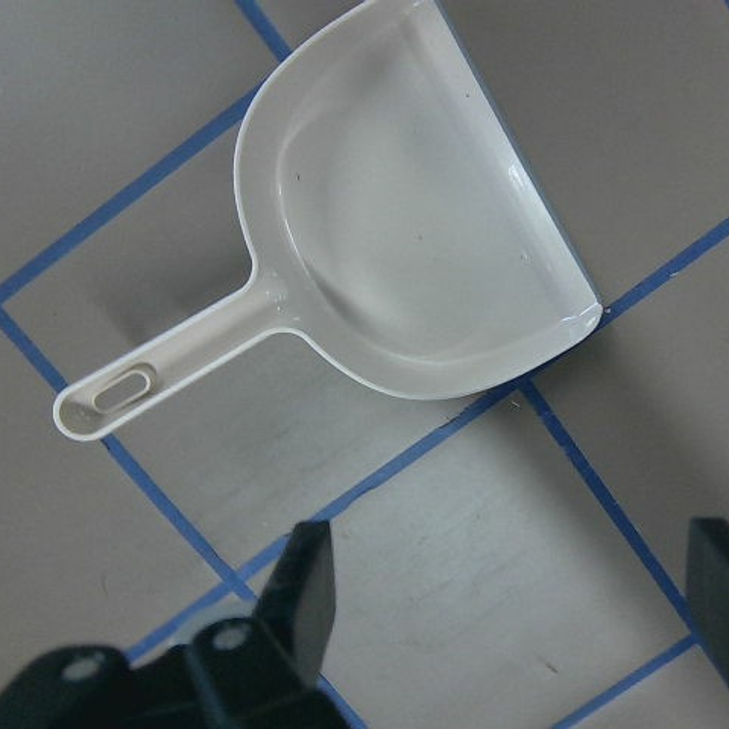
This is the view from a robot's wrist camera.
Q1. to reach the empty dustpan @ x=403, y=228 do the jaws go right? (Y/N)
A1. N

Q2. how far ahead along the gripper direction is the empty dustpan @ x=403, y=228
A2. 0.30 m

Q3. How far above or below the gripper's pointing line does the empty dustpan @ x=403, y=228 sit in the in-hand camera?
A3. Up: 0.06 m

